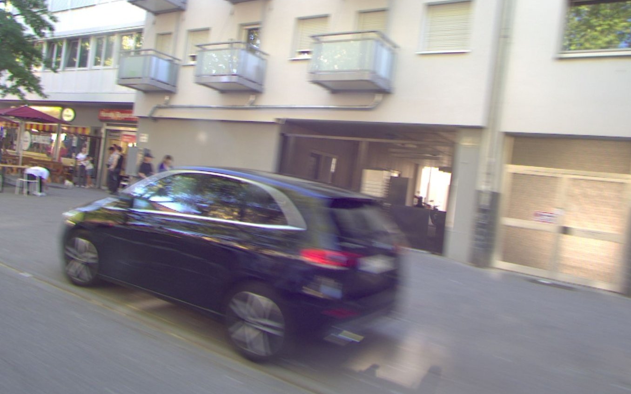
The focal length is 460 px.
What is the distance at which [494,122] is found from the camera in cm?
1004

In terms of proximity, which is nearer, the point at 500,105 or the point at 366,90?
the point at 500,105

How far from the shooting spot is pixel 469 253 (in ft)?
33.9

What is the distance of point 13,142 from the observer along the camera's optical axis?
2730 centimetres

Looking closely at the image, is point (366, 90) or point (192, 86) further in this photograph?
point (192, 86)

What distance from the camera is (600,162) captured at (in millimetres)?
9354

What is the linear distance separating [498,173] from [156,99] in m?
11.9

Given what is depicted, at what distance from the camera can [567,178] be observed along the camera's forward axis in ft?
31.8

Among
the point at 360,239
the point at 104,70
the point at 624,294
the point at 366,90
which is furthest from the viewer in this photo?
the point at 104,70

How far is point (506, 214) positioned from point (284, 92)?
6.77 meters

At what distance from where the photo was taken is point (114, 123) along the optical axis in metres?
19.3

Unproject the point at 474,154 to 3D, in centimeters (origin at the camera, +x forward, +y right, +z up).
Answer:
(1039, 361, 92)

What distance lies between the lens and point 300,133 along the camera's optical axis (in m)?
14.8

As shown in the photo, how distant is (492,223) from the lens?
1026cm

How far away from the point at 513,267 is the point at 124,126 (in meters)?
16.0

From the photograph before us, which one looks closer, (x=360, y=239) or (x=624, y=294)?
(x=360, y=239)

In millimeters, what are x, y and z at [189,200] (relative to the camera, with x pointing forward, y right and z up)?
(4505, -1236, -30)

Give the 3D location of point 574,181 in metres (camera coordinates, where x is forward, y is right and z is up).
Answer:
(9.69, 5.47, 0.32)

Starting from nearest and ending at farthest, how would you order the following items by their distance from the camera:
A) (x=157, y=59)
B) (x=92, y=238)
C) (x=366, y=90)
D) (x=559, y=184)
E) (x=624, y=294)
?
(x=92, y=238)
(x=624, y=294)
(x=559, y=184)
(x=366, y=90)
(x=157, y=59)

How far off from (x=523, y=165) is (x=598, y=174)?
1437 millimetres

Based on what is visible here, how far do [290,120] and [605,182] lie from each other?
26.1ft

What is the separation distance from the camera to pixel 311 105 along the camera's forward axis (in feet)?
41.5

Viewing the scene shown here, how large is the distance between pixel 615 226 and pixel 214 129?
37.1 ft
